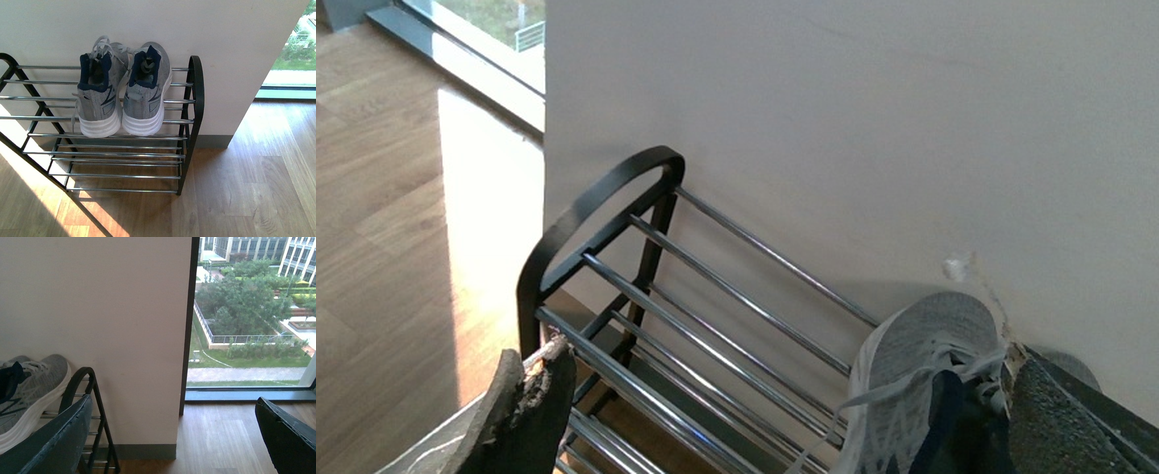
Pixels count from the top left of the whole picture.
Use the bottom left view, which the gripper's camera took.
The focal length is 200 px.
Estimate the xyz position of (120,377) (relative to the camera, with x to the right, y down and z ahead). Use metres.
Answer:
(-0.116, 0.060, 0.603)

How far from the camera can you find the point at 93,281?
45.3 cm

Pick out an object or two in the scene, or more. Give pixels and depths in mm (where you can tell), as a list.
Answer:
- full-height window [247,311]
- shoe [34,385]: 413 mm

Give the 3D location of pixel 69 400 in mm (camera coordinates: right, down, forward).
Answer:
(-183, 89, 405)

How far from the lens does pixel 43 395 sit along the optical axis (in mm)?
409

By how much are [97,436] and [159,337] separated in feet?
1.113

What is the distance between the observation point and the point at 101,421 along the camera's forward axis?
2.004 feet

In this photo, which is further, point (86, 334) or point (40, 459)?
point (86, 334)

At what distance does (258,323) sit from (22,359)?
0.981 metres

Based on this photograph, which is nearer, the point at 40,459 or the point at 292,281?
the point at 40,459

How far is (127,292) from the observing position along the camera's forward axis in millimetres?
468

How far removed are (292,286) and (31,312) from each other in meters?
0.996

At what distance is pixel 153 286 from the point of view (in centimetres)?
46.6

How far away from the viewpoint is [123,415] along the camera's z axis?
699 mm

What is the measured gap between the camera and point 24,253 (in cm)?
42.1

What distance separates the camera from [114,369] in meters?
0.585

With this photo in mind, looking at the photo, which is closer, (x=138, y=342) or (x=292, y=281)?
(x=138, y=342)

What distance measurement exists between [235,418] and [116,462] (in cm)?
67.4
